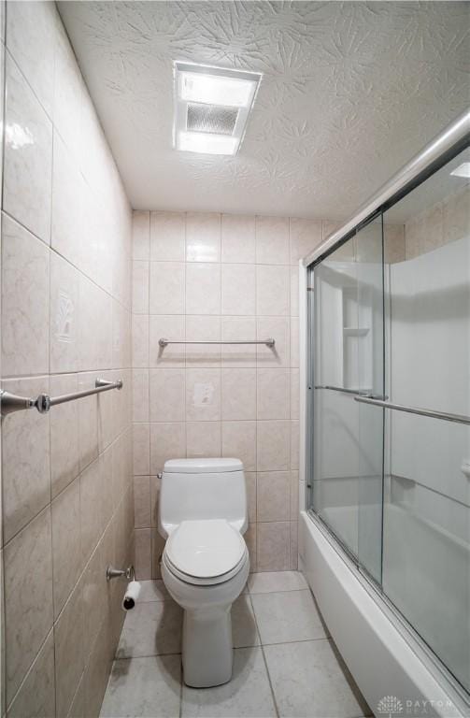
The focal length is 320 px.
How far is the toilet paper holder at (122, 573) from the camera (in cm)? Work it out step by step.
Edges: (106, 575), (135, 572)
Real size ≈ 11.7 cm
Size in the image = √((135 - 106)² + (575 - 572)²) = 29 px
Distance from the camera = focal length × real size / size in the image = 320 × 11.7 / 29 = 129.1 cm
